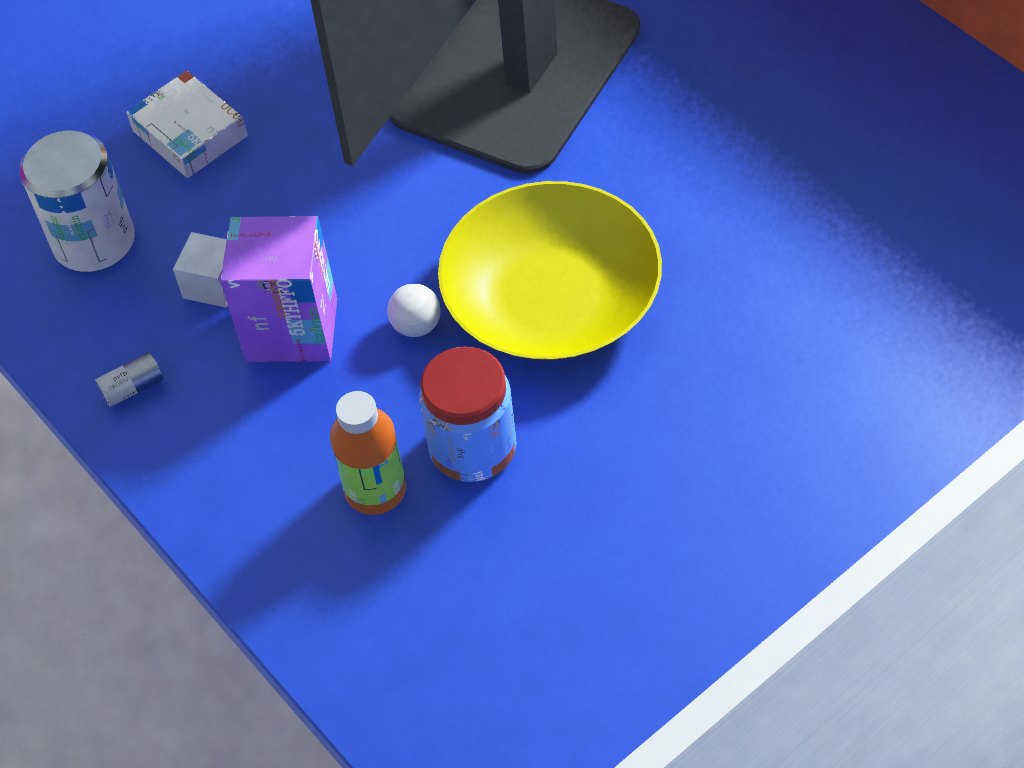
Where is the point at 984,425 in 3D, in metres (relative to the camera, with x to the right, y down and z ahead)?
(0.377, 0.033, 1.506)

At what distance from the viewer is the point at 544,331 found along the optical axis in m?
1.58

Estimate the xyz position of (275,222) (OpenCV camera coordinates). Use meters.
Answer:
(-0.191, -0.130, 1.523)

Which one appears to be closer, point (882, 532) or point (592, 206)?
point (882, 532)

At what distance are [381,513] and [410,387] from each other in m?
0.12

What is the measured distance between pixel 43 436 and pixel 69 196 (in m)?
0.89

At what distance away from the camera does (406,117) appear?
171.7 centimetres

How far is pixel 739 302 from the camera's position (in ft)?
5.21

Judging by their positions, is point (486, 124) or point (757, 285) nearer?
point (757, 285)

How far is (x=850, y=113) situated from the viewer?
1.70 metres

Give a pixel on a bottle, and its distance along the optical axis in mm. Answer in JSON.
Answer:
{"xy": [367, 455], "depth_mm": 1427}

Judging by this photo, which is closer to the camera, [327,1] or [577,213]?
[327,1]

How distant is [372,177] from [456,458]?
338mm

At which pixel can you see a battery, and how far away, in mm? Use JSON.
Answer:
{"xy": [129, 379], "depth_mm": 1556}

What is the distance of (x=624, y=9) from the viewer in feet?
5.83

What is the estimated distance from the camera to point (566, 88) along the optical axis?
67.89 inches

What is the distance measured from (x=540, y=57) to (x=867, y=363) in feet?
1.38

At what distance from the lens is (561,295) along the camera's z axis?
5.250ft

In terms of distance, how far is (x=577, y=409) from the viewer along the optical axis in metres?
1.54
